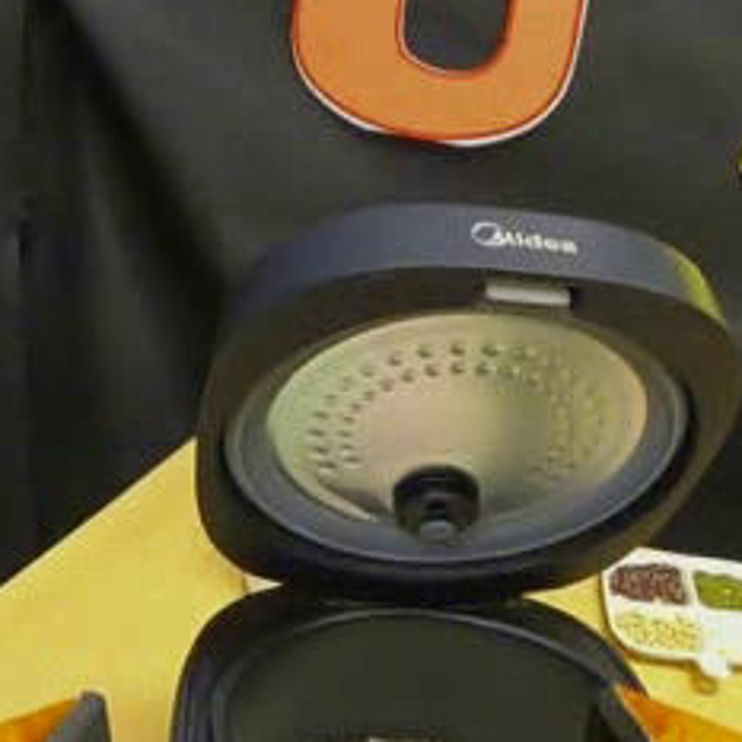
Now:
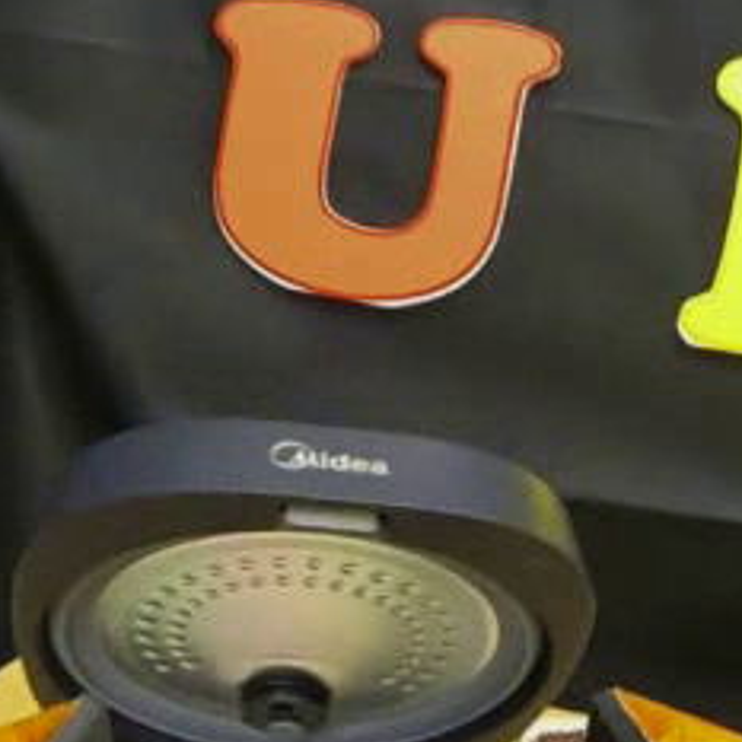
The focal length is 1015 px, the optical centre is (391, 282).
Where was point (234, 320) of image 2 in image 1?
[312, 160]
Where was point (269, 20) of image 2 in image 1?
out of view
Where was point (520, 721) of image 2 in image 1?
[649, 520]
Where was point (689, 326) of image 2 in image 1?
out of view
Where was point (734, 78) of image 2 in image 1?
out of view
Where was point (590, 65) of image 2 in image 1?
out of view
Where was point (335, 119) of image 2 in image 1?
out of view
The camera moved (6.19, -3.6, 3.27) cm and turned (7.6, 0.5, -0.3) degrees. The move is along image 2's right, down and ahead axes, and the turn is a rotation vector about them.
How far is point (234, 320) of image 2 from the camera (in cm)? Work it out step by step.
Same point in image 1: (312, 160)
Lens distortion: too large to triangulate
Depth ≈ 90.9 cm
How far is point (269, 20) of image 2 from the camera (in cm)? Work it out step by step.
Same point in image 1: out of view, so can't triangulate
Depth ≈ 88.0 cm
